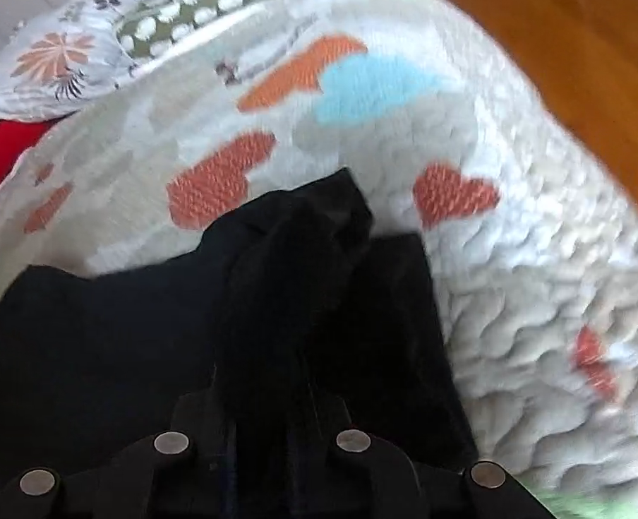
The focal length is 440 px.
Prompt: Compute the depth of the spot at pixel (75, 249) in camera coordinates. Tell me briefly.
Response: The depth is 345 millimeters.

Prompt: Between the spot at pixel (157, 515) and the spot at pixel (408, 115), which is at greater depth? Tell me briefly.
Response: The spot at pixel (408, 115) is more distant.

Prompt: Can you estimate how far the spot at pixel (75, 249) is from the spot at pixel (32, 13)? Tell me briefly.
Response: Straight line: 2388 millimeters.

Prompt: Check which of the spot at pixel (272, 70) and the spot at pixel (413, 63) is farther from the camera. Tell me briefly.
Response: The spot at pixel (272, 70) lies farther out.

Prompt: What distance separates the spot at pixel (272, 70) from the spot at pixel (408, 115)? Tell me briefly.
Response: It's about 172 millimeters.

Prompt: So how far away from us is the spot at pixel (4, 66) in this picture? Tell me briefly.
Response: Depth: 671 millimeters.

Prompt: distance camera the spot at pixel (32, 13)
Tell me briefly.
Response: Around 1758 millimeters.

